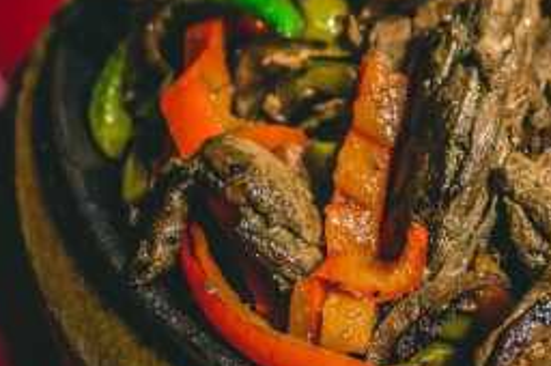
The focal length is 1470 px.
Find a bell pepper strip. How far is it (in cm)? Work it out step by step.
Pixel: (366, 216)
Endpoints: (354, 352), (379, 52)
Apparent size = sqrt((379 - 354)^2 + (352 - 52)^2) = 301 px
Real size: about 7.8 cm
Depth = focal length * real size / apparent size = 1470 * 7.8 / 301 = 38.1 cm
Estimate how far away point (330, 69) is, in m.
0.423
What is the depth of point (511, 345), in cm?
34.5
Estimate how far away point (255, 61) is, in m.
0.425
